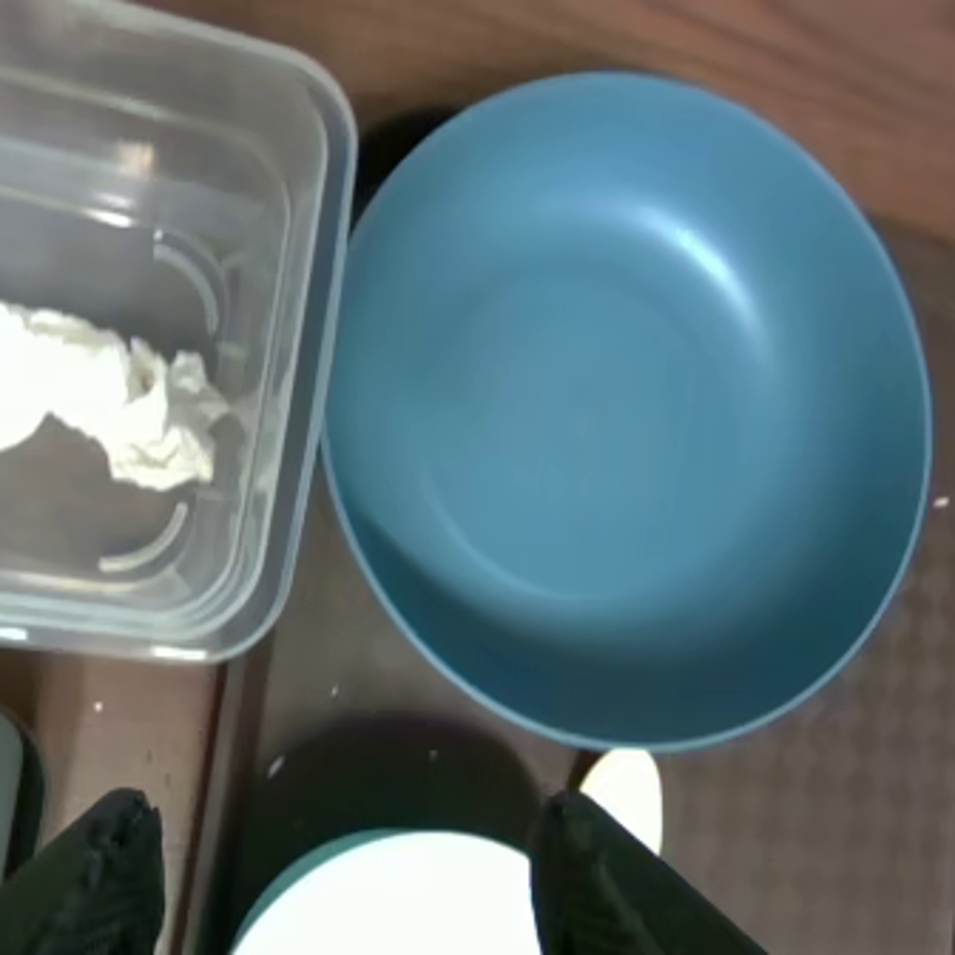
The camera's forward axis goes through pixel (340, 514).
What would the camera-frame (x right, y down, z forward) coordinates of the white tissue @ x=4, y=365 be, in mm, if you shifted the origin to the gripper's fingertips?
(-90, -74, 154)
